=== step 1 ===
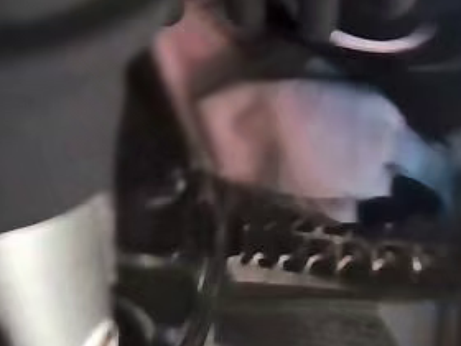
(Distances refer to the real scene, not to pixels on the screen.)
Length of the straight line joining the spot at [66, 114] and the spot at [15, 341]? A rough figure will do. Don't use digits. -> Thirty-eight millimetres
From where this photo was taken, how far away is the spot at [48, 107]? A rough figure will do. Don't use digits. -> Sixty-two millimetres
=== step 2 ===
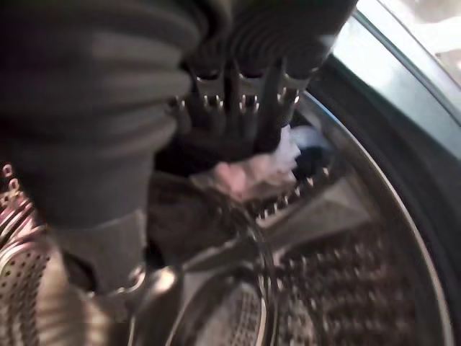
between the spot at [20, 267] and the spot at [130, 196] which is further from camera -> The spot at [20, 267]
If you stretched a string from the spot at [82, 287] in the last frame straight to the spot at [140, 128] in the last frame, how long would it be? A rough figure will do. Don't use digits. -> Ninety-six millimetres
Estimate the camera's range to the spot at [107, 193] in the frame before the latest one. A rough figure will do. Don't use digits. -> Seventy-nine millimetres
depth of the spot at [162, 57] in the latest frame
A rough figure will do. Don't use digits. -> Sixty-two millimetres
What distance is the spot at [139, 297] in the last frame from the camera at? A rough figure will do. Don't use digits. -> One hundred thirty millimetres
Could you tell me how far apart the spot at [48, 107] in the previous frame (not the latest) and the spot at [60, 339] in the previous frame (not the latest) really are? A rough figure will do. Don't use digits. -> Forty-one millimetres
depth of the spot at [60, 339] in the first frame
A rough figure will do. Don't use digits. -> Eighty-four millimetres
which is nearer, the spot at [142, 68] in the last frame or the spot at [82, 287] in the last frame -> The spot at [142, 68] in the last frame
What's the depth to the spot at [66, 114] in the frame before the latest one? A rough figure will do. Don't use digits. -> Sixty-four millimetres
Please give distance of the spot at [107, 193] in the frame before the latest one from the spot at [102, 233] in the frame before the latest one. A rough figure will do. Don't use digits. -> Seven millimetres
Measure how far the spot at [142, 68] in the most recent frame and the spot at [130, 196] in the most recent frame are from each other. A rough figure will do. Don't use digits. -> Forty-seven millimetres
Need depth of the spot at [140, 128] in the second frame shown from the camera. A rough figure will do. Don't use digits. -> Seventy-one millimetres
